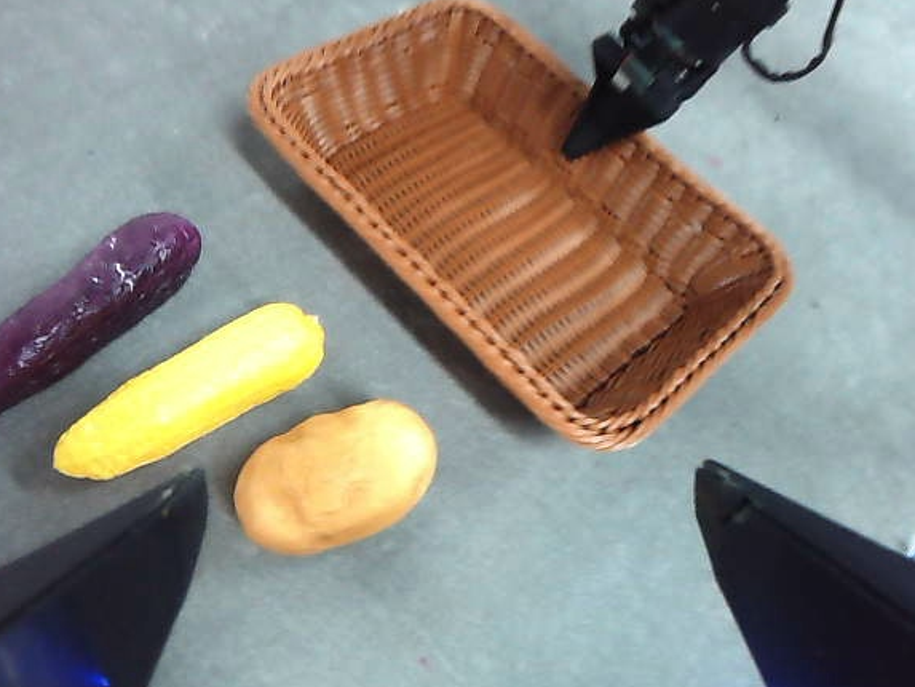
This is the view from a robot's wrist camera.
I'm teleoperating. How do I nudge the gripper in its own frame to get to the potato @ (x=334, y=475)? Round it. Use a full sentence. The TCP reaches the potato @ (x=334, y=475) after a tool-frame translation of 5 cm left, 9 cm down and 16 cm forward.
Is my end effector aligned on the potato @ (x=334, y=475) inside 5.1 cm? No.
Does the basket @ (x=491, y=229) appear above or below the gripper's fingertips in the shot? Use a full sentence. The basket @ (x=491, y=229) appears above the gripper's fingertips in the shot.
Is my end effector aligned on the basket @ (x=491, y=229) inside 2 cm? No.
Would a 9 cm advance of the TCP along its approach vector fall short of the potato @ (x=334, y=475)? Yes.
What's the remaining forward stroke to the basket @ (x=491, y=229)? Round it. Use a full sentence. The axial distance from the jaws to the basket @ (x=491, y=229) is 35 cm.
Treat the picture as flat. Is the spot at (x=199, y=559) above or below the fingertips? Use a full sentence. In the picture, the spot at (x=199, y=559) is below the fingertips.
